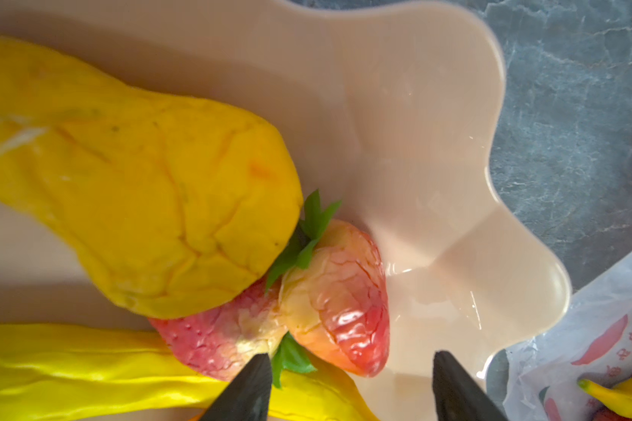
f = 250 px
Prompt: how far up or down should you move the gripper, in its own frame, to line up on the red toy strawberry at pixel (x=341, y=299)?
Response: The up/down offset of the red toy strawberry at pixel (x=341, y=299) from the tool axis, in gripper coordinates, is 0.023 m up.

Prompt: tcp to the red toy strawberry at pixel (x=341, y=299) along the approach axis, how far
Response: The red toy strawberry at pixel (x=341, y=299) is 1 centimeter ahead.

